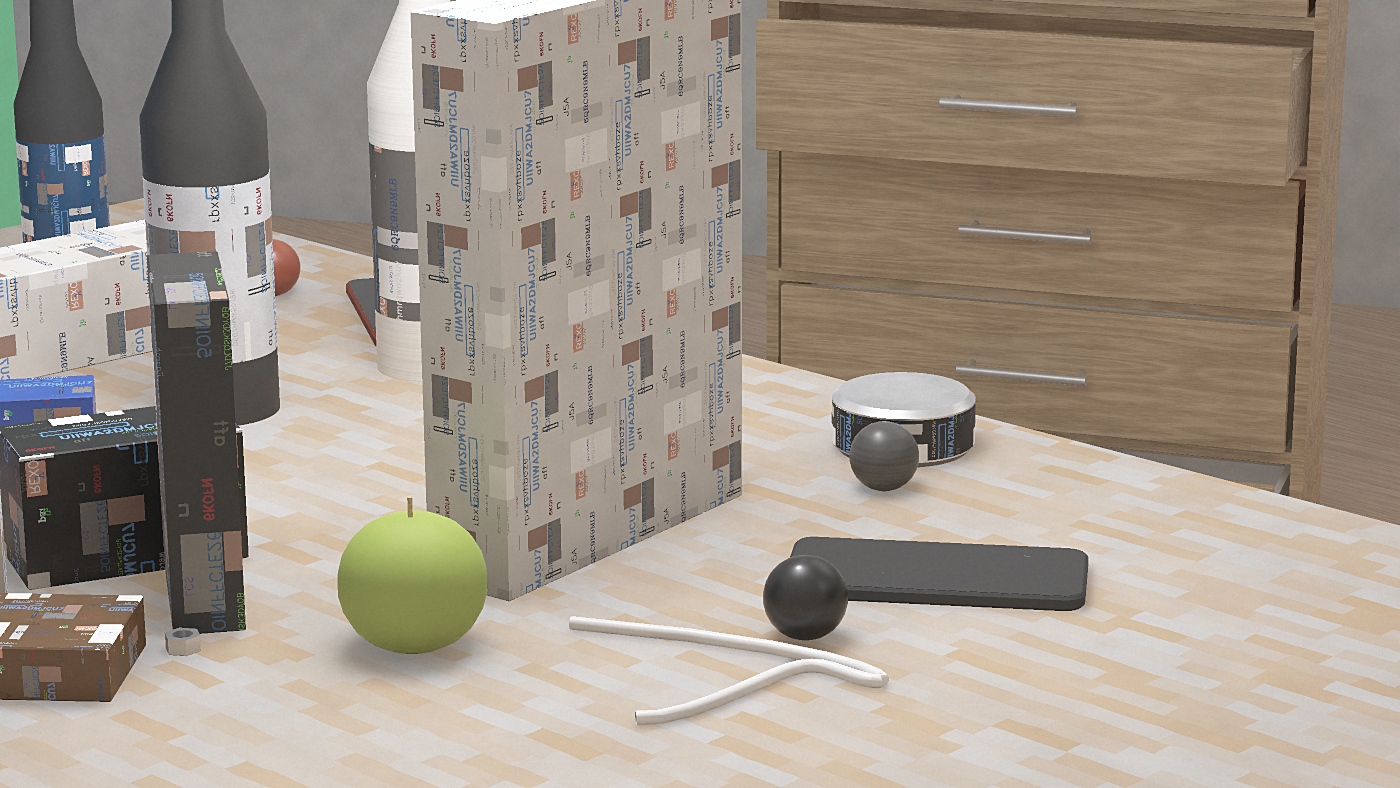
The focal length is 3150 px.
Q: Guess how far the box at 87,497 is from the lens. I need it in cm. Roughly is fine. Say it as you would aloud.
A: one hundred sixty-five centimetres
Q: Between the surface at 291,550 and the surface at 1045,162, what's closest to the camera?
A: the surface at 291,550
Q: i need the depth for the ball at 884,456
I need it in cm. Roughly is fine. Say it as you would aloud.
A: one hundred seventy-seven centimetres
